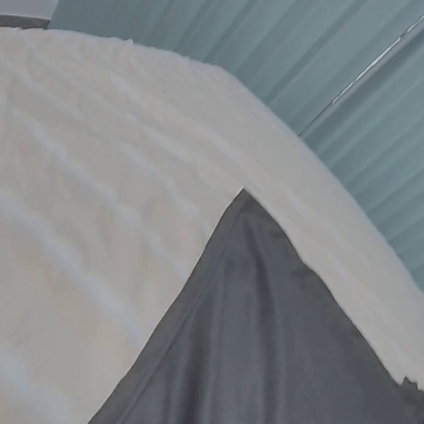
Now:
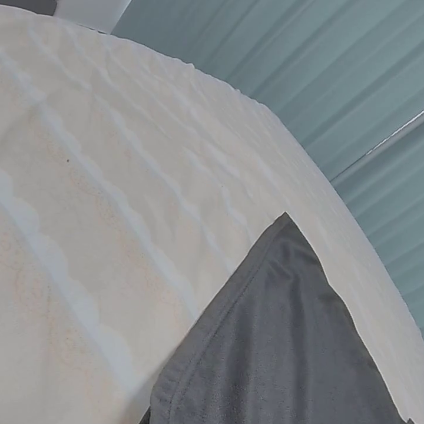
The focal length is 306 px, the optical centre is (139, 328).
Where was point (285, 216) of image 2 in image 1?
[244, 192]
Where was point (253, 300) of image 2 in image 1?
[207, 304]
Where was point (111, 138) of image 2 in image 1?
[31, 156]
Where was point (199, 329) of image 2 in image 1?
[144, 356]
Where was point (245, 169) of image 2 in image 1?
[196, 147]
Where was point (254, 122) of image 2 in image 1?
[207, 88]
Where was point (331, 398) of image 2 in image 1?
[309, 387]
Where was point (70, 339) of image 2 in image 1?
[1, 405]
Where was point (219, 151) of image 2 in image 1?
[163, 133]
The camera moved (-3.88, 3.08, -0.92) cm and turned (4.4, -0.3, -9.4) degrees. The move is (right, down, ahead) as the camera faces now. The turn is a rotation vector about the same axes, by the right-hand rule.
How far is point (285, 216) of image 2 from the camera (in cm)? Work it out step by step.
In image 1: (244, 192)
Lens distortion: too large to triangulate
Depth by eye ≈ 37.4 cm
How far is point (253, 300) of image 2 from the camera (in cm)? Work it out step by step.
In image 1: (207, 304)
Lens distortion: too large to triangulate
Depth by eye ≈ 23.9 cm
